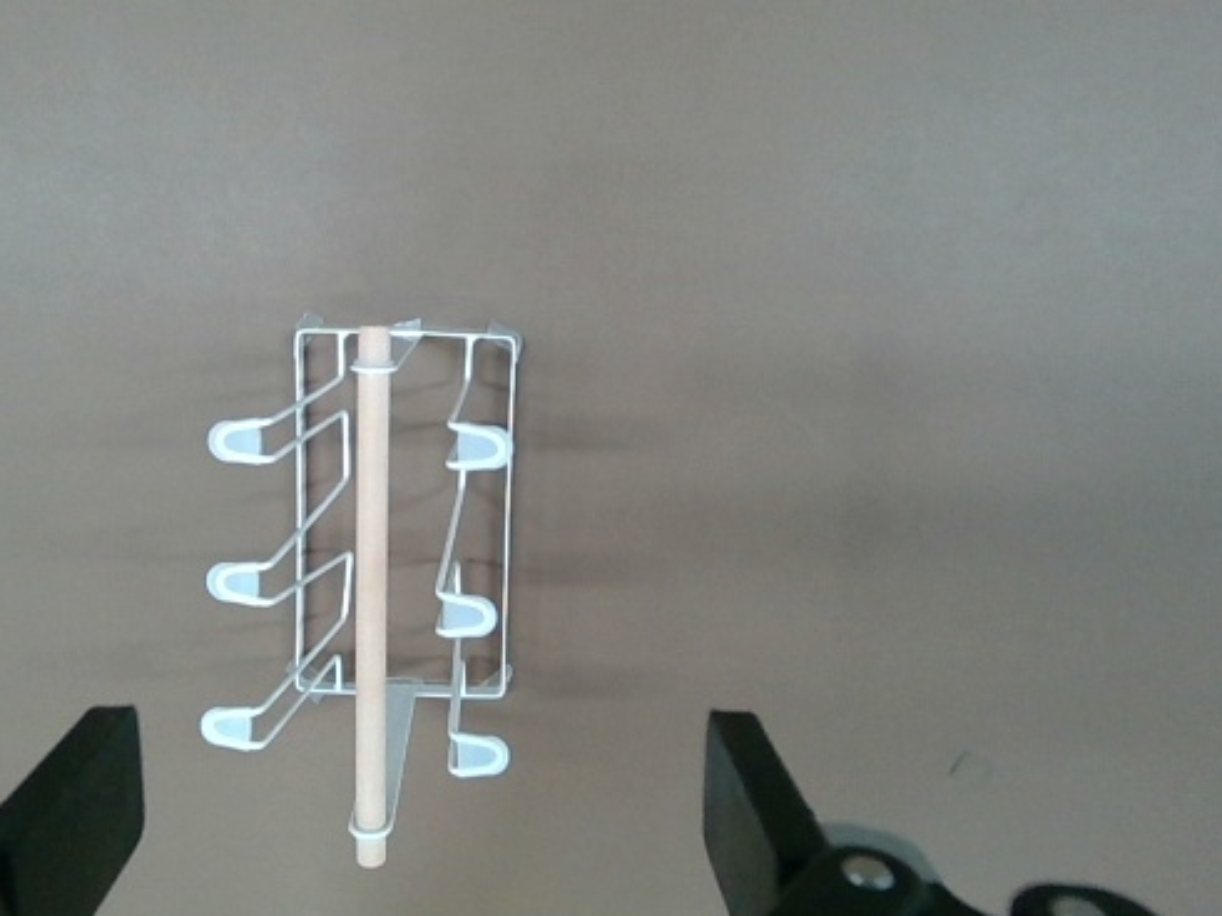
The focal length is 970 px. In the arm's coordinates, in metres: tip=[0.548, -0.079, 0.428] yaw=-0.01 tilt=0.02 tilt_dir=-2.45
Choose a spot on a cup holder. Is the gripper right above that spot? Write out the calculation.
Cup holder: pixel (364, 593)
Where the gripper would land: (476, 436)
Error right in the picture: about -0.047 m
Error up in the picture: about -0.045 m
Picture right, in the arm's axes = (cos(yaw), sin(yaw)) = (cos(-0.01), sin(-0.01)) = (1.000, -0.010)
Picture up, in the arm's axes = (-sin(yaw), cos(yaw)) = (0.010, 1.000)
Move = error right * picture right + error up * picture up = -0.047 * (1.000, -0.010) + (-0.045) * (0.010, 1.000) = (-0.047, -0.045) m
Target = tip + move = (0.548, -0.079) + (-0.047, -0.045) = (0.501, -0.124) m
Length of the move = sqrt((-0.047)^2 + (-0.045)^2) = 0.065 m
Lined up (within 0.02 m)? 0.065 >= 0.02, so no
